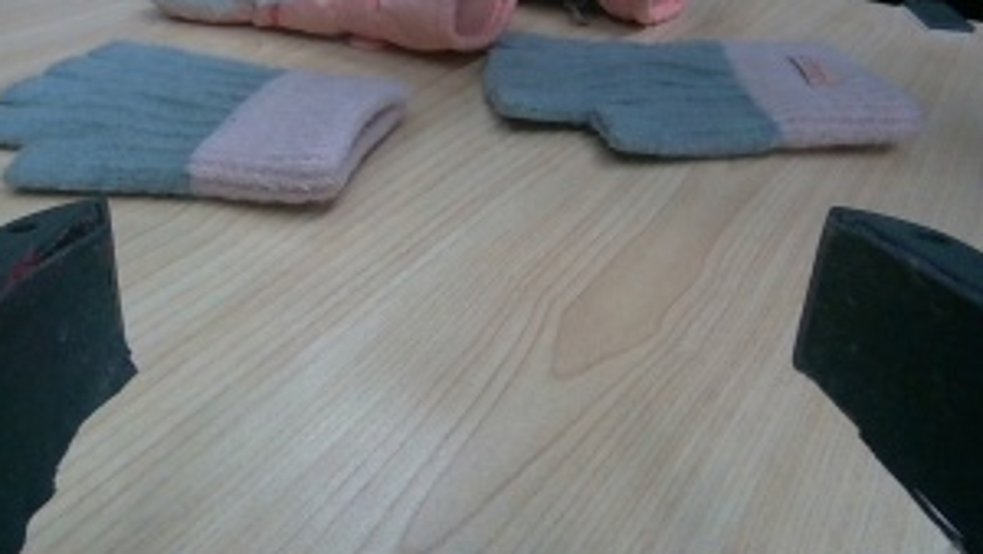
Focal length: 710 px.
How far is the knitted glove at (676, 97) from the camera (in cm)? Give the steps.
True size: about 16.1 cm
Opposite edges: (485, 91), (914, 105)
Size in the image = sqrt((914 - 485)^2 + (105 - 91)^2) = 429 px
Distance from the camera = focal length * true size / size in the image = 710 * 16.1 / 429 = 26.6 cm
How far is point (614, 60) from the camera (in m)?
0.309
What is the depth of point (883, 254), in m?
0.077
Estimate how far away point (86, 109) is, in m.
0.273
